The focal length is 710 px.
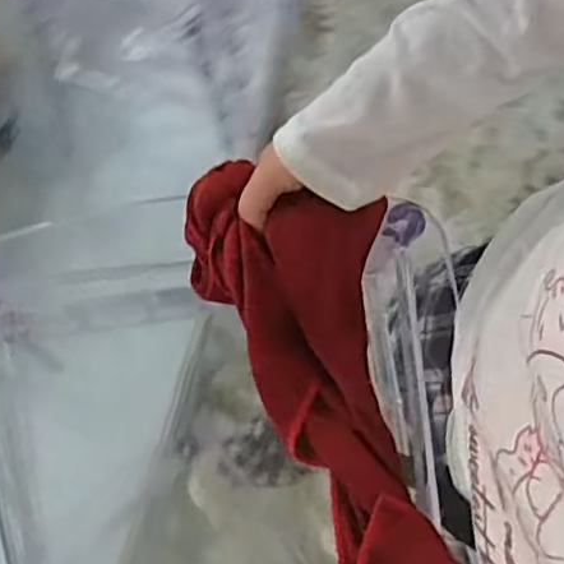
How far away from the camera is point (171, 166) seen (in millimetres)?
1582

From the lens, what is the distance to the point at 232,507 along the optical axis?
122.2cm

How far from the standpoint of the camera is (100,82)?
1187 mm

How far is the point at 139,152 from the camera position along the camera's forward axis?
1.543 meters

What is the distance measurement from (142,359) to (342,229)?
0.846 m

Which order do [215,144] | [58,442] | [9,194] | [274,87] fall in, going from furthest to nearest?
[274,87] → [215,144] → [9,194] → [58,442]

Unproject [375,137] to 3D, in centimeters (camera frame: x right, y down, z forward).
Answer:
(5.6, -8.7, 43.3)

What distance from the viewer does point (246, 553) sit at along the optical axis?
1255 millimetres

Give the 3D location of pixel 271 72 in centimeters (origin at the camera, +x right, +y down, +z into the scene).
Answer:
(-2.6, -49.3, 167.8)

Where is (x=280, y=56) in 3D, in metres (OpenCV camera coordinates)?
(-0.005, -0.525, 1.668)

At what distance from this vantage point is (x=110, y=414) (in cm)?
118.6

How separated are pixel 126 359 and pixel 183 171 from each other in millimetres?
543

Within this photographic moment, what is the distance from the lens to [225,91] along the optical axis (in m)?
1.159

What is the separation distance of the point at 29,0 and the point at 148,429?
69.7 centimetres

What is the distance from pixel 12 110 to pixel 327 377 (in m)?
1.162

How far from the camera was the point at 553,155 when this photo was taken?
5.339 ft

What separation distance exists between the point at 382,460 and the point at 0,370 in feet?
2.717

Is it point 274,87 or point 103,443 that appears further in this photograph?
point 274,87

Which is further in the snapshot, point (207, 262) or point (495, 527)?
point (207, 262)

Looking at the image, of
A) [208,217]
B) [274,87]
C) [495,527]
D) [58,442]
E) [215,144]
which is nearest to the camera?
[495,527]

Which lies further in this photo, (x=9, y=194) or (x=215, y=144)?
(x=215, y=144)

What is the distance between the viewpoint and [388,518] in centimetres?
46.3

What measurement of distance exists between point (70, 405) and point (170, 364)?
0.192 meters
